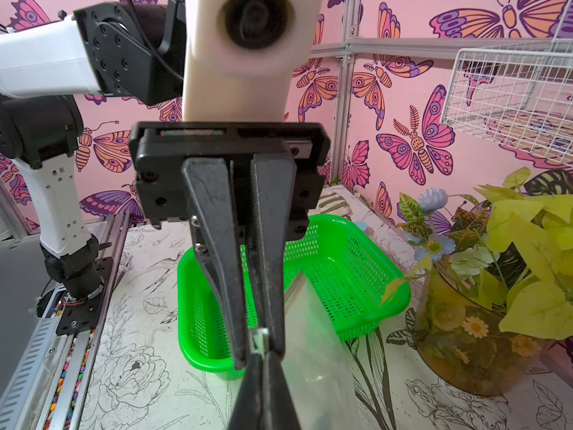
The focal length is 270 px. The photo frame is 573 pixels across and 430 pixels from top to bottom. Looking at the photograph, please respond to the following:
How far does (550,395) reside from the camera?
42.1 centimetres

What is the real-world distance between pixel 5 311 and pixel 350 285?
2.424 feet

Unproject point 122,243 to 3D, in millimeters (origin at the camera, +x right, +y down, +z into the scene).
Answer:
(-460, 74, 707)

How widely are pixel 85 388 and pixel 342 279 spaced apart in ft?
1.655

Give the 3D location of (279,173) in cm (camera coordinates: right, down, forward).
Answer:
(-0.4, -1.8, 12.2)

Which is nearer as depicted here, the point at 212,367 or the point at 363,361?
the point at 212,367

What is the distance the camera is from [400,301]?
16.76 inches

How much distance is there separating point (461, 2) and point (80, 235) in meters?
0.822

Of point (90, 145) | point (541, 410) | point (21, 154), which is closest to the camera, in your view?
point (21, 154)

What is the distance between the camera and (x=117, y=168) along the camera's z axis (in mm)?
760

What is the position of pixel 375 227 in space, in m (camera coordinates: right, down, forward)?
(0.239, 0.032, 0.756)

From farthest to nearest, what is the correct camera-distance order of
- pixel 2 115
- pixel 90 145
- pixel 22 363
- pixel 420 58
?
1. pixel 90 145
2. pixel 420 58
3. pixel 22 363
4. pixel 2 115

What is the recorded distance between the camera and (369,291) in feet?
1.753

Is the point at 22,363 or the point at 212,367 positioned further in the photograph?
the point at 22,363

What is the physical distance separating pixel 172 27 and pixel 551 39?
480 millimetres

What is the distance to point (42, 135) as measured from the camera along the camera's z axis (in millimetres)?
339

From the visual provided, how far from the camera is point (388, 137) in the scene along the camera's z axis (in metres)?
0.760

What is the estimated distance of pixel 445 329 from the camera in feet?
1.338

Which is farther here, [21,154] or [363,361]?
[363,361]

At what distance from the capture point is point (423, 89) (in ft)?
2.064

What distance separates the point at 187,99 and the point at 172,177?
0.036 m

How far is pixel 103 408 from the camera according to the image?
0.385m

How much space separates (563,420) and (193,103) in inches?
23.03
